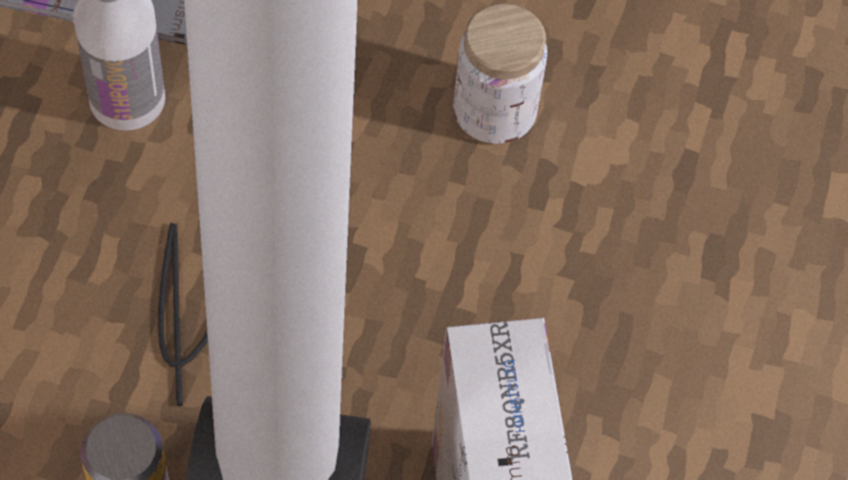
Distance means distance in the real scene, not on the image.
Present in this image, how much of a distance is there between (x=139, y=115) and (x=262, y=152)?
0.673 metres

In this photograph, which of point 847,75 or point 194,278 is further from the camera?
point 847,75

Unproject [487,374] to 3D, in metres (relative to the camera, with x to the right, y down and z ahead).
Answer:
(0.040, 0.085, 1.281)

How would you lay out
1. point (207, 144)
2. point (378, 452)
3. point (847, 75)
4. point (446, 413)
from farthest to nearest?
point (847, 75) > point (378, 452) > point (446, 413) > point (207, 144)

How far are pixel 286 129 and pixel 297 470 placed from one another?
0.345 m

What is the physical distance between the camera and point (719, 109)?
161.4 cm

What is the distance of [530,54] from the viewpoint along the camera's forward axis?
4.930 ft

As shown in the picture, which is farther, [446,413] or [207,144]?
[446,413]

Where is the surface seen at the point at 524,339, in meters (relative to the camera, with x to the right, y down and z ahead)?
(0.064, 0.064, 1.294)

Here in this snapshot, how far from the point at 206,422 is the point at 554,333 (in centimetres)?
35.2

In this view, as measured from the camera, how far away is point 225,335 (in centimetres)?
107.3

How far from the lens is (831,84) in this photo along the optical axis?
163.1 centimetres

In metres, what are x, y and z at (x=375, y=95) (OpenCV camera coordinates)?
(-0.039, -0.115, 1.606)

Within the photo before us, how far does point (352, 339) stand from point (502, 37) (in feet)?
0.826

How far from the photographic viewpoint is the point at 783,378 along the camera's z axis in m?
1.505

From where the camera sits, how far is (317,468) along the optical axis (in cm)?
120.4

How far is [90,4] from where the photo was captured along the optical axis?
57.71 inches

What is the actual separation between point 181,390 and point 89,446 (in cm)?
16.9

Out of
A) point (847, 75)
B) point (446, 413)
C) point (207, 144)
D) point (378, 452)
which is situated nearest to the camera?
point (207, 144)

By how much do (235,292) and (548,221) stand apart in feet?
1.866

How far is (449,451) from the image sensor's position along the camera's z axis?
1.346 m

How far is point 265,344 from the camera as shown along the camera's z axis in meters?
1.060

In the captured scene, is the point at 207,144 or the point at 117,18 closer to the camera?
the point at 207,144
